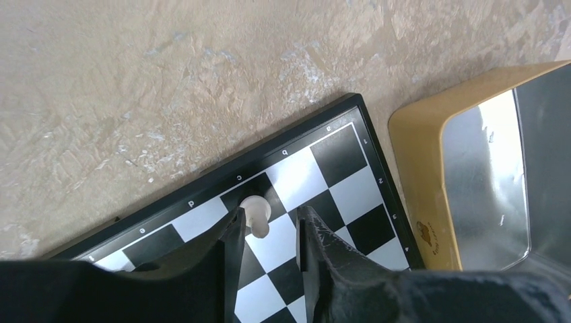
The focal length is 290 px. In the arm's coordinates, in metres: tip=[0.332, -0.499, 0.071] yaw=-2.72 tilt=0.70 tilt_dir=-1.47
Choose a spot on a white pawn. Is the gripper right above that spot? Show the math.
White pawn: at (254, 204)
Where the gripper would land: (264, 197)
Error right in the picture ≈ -0.007 m
Error up in the picture ≈ -0.003 m
Picture right, in the arm's axes = (cos(yaw), sin(yaw)) = (cos(-2.72), sin(-2.72)) = (-0.912, -0.409)
Picture up, in the arm's axes = (-sin(yaw), cos(yaw)) = (0.409, -0.912)
Move = error right × picture right + error up × picture up = -0.007 × (-0.912, -0.409) + (-0.003) × (0.409, -0.912) = (0.005, 0.006) m
Goal = tip + move = (0.332, -0.499) + (0.005, 0.006) = (0.337, -0.493) m
Distance to move = √(0.005² + 0.006²) = 0.008 m
Lined up (within 0.02 m)? 0.008 < 0.02, so yes
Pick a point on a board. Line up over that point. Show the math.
Board: at (318, 167)
Where the gripper would land: (264, 197)
Error right in the picture ≈ 0.036 m
Error up in the picture ≈ 0.017 m
Picture right, in the arm's axes = (cos(yaw), sin(yaw)) = (cos(-2.72), sin(-2.72)) = (-0.912, -0.409)
Picture up, in the arm's axes = (-sin(yaw), cos(yaw)) = (0.409, -0.912)
Move = error right × picture right + error up × picture up = 0.036 × (-0.912, -0.409) + 0.017 × (0.409, -0.912) = (-0.026, -0.030) m
Goal = tip + move = (0.332, -0.499) + (-0.026, -0.030) = (0.306, -0.529) m
Distance to move = √((-0.026)² + (-0.030)²) = 0.040 m
Lined up to begin with (within 0.02 m)? 0.040 ≥ 0.02, so no
